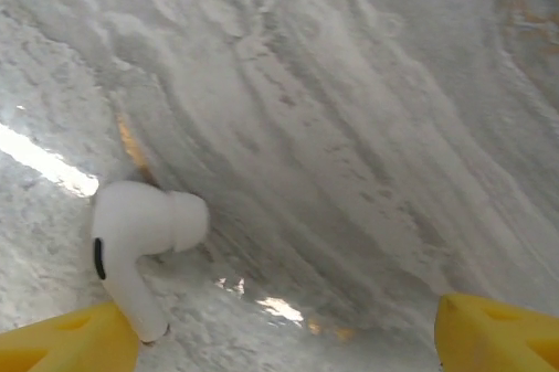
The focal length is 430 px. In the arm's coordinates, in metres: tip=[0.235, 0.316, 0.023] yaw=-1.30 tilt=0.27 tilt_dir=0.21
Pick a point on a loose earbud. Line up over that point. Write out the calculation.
Loose earbud: at (136, 232)
Going straight down, the gripper lands at: (285, 300)
Error right in the image ≈ -0.031 m
Error up in the image ≈ 0.020 m
Image right, in the arm's axes = (cos(yaw), sin(yaw)) = (cos(-1.30), sin(-1.30)) = (0.267, -0.964)
Image up, in the arm's axes = (-sin(yaw), cos(yaw)) = (0.964, 0.267)
Move = error right × image right + error up × image up = -0.031 × (0.267, -0.964) + 0.020 × (0.964, 0.267) = (0.011, 0.035) m
Target = tip + move = (0.235, 0.316) + (0.011, 0.035) = (0.246, 0.351) m
Length of the move = √(0.011² + 0.035²) = 0.037 m
Lined up before the move (within 0.02 m)? 0.037 ≥ 0.02, so no
